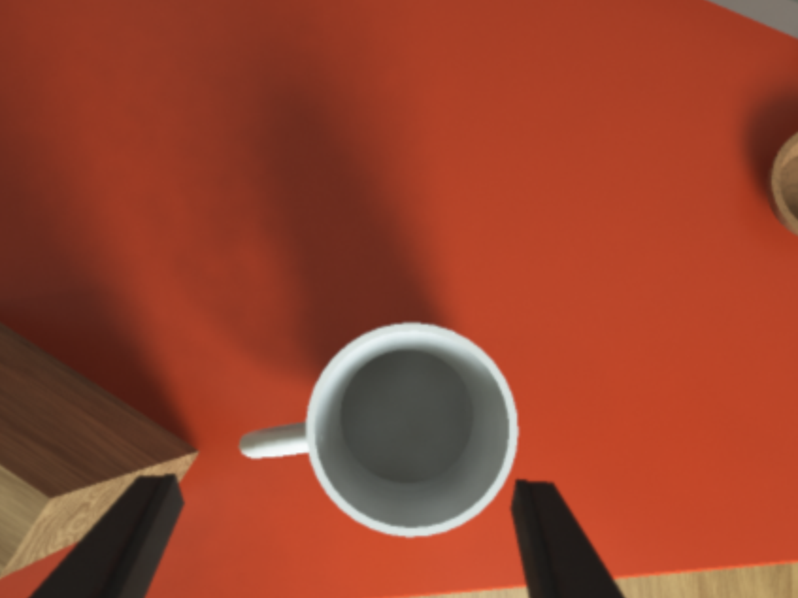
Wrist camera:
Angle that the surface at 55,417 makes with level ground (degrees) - 90 degrees
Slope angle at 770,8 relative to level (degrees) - 90 degrees
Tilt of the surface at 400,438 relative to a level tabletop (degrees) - 0 degrees
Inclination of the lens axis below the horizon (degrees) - 81 degrees
